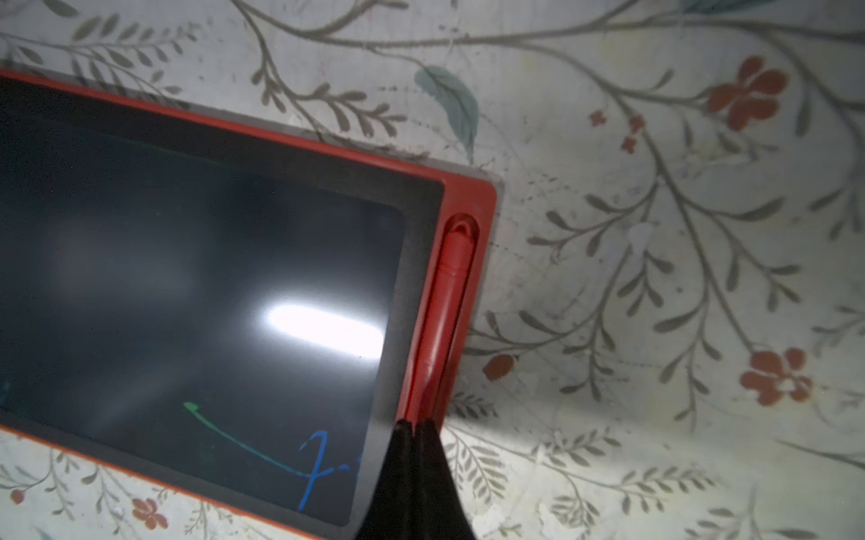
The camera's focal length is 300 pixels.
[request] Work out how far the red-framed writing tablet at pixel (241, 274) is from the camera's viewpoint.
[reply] 10.1 cm
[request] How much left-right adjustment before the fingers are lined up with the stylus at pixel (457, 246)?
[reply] Right 1.0 cm
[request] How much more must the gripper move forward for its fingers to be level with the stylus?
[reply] 1.8 cm
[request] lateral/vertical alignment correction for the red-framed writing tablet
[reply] Left 6.0 cm, then up 4.0 cm
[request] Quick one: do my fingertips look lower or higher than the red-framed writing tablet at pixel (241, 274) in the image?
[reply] Lower
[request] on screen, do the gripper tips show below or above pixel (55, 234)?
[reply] Below
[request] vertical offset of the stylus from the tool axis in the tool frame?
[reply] Up 5.3 cm
